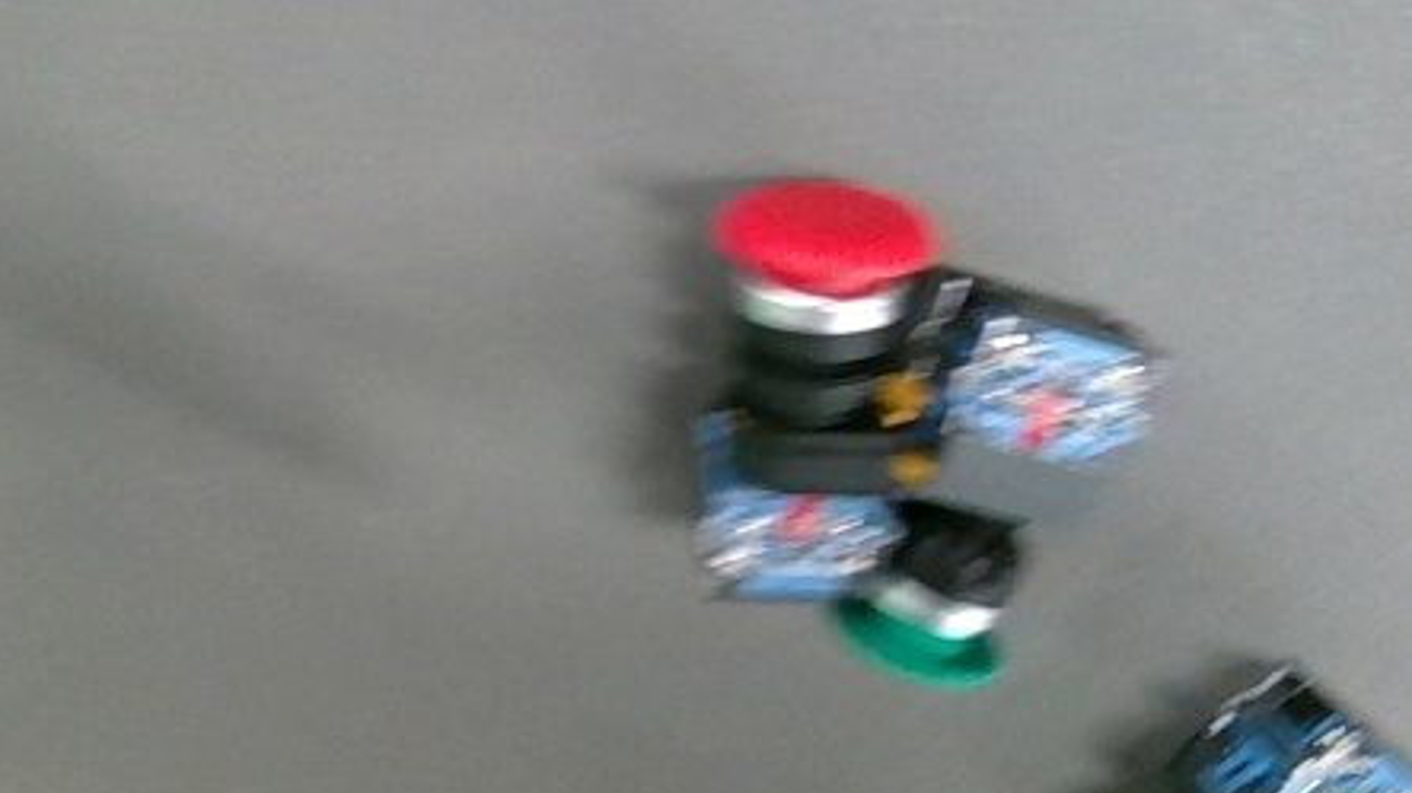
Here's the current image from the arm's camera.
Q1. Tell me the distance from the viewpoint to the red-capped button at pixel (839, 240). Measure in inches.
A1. The depth is 8 inches.

